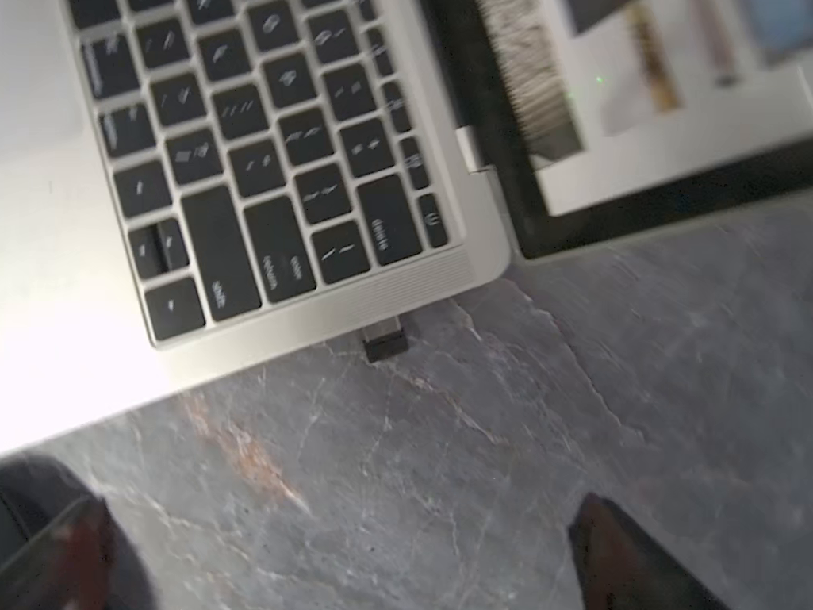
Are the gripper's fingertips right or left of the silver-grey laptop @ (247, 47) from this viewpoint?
right
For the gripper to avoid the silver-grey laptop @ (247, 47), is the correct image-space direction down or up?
down
